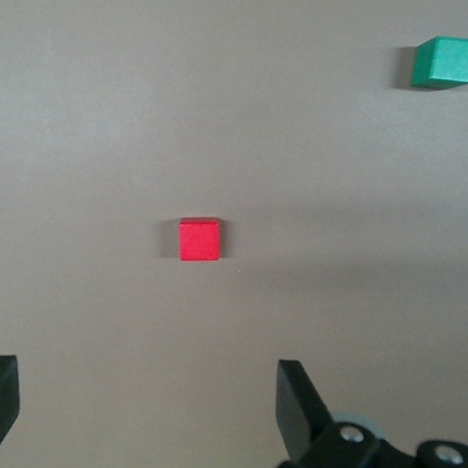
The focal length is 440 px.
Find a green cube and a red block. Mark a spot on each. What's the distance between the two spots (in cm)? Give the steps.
Green cube: at (445, 61), depth: about 51.3 cm
Red block: at (198, 231), depth: about 55.9 cm
Difference across the image: about 35.2 cm
Depth difference = 55.9 - 51.3 = 4.6 cm
Distance = sqrt(difference across the image^2 + depth difference^2) = sqrt(35.2^2 + 4.6^2) = 35.5 cm
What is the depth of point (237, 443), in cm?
65.0
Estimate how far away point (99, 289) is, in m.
0.630
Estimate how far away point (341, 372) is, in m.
0.625
